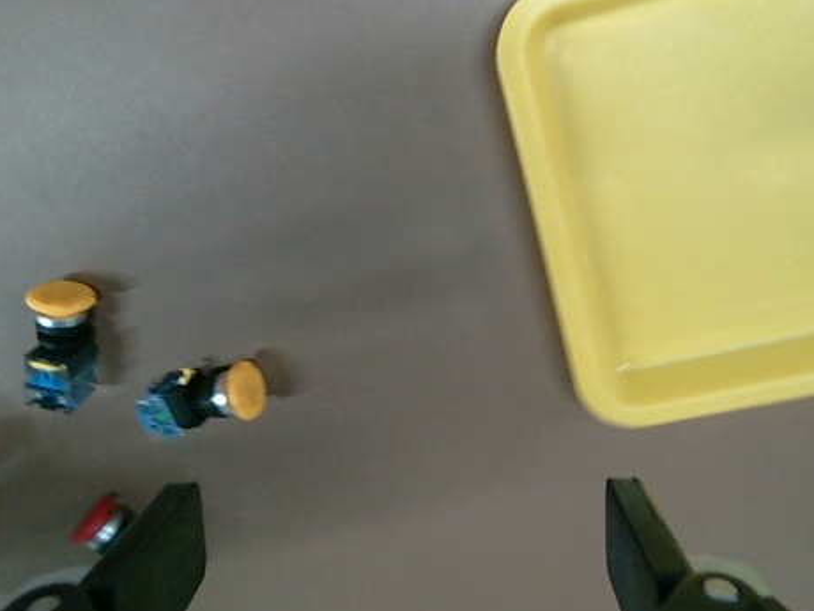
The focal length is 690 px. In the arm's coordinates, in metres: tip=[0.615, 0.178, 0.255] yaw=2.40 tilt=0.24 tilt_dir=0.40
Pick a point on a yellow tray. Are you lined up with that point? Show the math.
Yellow tray: at (761, 108)
Where the gripper would land: (470, 203)
Offset right in the picture ≈ 0.160 m
Offset up in the picture ≈ 0.057 m
Picture right, in the arm's axes = (cos(yaw), sin(yaw)) = (cos(2.40), sin(2.40)) = (-0.737, 0.675)
Picture up, in the arm's axes = (-sin(yaw), cos(yaw)) = (-0.675, -0.737)
Move = offset right · picture right + offset up · picture up = 0.160 · (-0.737, 0.675) + 0.057 · (-0.675, -0.737) = (-0.156, 0.066) m
Goal = tip + move = (0.615, 0.178) + (-0.156, 0.066) = (0.459, 0.244) m
Length of the move = √((-0.156)² + 0.066²) = 0.169 m
Lined up (within 0.02 m)? 0.169 ≥ 0.02, so no
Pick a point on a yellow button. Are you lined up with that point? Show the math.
Yellow button: at (62, 298)
Where the gripper would land: (470, 203)
Offset right in the picture ≈ -0.252 m
Offset up in the picture ≈ -0.058 m
Picture right, in the arm's axes = (cos(yaw), sin(yaw)) = (cos(2.40), sin(2.40)) = (-0.737, 0.675)
Picture up, in the arm's axes = (-sin(yaw), cos(yaw)) = (-0.675, -0.737)
Move = offset right · picture right + offset up · picture up = -0.252 · (-0.737, 0.675) + (-0.058) · (-0.675, -0.737) = (0.225, -0.127) m
Goal = tip + move = (0.615, 0.178) + (0.225, -0.127) = (0.840, 0.051) m
Length of the move = √(0.225² + (-0.127)²) = 0.258 m
Lined up (within 0.02 m)? 0.258 ≥ 0.02, so no
